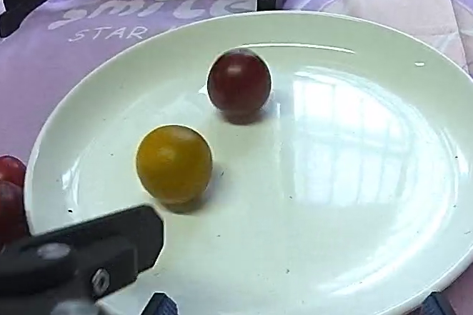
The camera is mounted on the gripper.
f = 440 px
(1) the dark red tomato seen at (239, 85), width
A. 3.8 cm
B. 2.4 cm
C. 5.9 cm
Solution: A
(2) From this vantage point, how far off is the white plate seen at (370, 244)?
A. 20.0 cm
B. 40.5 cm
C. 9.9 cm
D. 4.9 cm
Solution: A
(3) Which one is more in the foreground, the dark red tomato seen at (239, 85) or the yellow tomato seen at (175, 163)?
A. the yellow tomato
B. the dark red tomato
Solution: A
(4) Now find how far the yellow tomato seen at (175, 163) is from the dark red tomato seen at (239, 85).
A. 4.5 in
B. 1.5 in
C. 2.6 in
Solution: C
